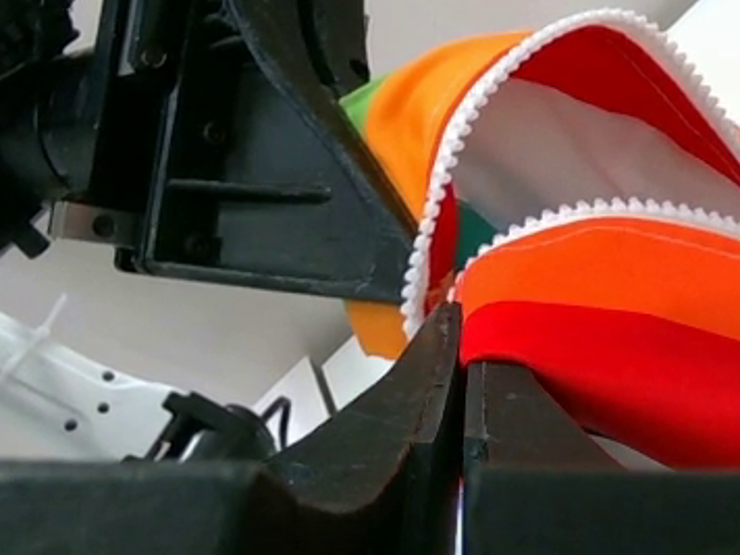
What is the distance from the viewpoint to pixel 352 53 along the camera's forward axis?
0.24 m

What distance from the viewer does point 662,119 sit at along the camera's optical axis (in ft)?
0.60

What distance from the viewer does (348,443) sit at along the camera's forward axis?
0.09 meters

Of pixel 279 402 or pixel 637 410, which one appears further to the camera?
pixel 279 402

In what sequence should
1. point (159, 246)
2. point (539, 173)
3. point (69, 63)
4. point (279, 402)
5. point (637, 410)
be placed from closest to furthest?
1. point (637, 410)
2. point (539, 173)
3. point (159, 246)
4. point (69, 63)
5. point (279, 402)

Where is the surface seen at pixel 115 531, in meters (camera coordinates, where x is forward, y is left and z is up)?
(0.035, 0.010, -0.010)

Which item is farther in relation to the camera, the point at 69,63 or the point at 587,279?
the point at 69,63

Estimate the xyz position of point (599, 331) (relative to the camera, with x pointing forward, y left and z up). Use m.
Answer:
(0.119, -0.034, -0.008)

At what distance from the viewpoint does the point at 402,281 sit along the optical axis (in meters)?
0.18

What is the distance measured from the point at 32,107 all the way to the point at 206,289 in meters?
0.56

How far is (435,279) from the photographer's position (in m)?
0.17

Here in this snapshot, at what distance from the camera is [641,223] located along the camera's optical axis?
0.14m

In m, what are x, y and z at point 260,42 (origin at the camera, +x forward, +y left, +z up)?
(0.210, 0.027, 0.060)

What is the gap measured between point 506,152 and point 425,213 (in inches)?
0.93

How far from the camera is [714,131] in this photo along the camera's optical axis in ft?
0.59

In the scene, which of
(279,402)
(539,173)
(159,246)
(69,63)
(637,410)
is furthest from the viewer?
(279,402)

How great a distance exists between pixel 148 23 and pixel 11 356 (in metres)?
0.36

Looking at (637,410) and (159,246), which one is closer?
(637,410)

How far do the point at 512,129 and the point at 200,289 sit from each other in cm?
68.5

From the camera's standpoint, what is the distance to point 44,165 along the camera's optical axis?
11.72 inches

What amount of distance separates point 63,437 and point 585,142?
1.399 feet

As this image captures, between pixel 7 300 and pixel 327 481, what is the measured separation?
80.1 centimetres

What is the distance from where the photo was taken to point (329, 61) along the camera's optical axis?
0.749 feet
